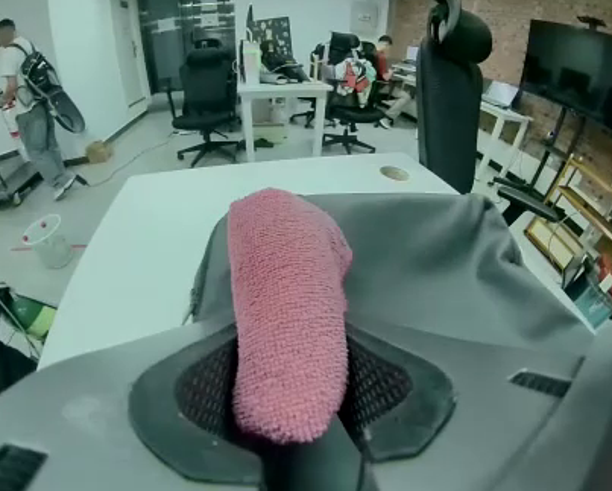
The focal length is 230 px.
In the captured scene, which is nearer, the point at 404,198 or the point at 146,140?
the point at 404,198

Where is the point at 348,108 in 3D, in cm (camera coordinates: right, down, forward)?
(43.0, -128.2, 193.3)

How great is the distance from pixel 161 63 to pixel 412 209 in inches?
197.42

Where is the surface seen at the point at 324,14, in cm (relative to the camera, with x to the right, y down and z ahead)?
(43.6, -411.6, 289.6)

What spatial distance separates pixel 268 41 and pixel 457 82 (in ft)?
3.96

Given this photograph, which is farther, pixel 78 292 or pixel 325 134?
pixel 325 134

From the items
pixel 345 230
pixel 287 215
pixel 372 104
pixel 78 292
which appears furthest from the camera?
pixel 372 104

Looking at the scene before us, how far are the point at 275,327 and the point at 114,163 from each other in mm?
2965

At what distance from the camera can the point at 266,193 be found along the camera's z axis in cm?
10.1

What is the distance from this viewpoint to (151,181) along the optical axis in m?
0.34

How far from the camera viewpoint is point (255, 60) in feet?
3.46

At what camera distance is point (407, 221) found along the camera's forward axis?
179mm

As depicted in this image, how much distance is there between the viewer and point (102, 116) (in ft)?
6.55

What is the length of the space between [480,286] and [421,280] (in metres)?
0.07

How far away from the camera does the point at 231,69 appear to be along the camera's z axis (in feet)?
5.65

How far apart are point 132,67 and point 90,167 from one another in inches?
85.78

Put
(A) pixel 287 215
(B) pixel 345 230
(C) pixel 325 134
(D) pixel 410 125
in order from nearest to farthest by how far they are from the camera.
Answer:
1. (A) pixel 287 215
2. (B) pixel 345 230
3. (C) pixel 325 134
4. (D) pixel 410 125

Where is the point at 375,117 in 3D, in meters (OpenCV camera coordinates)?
(0.694, -1.193, 1.947)

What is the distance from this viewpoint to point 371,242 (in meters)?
0.17

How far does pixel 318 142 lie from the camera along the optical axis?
1531 millimetres

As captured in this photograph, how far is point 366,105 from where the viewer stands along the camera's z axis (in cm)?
201.6

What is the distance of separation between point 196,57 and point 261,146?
114.6cm

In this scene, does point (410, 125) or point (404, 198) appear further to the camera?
point (410, 125)
